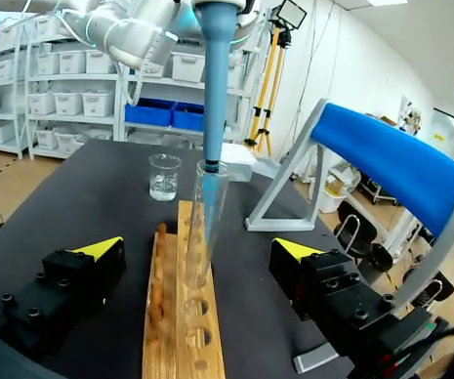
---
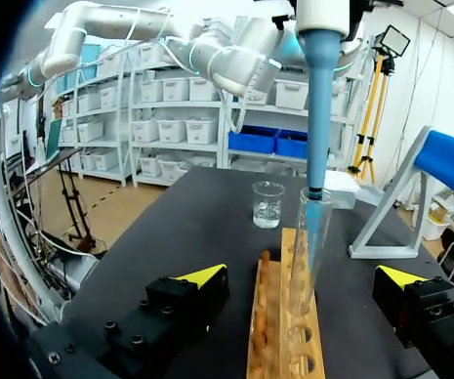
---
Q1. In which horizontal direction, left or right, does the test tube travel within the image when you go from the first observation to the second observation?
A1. Right

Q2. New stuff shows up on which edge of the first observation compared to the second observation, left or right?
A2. Right

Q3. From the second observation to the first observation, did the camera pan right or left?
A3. Right

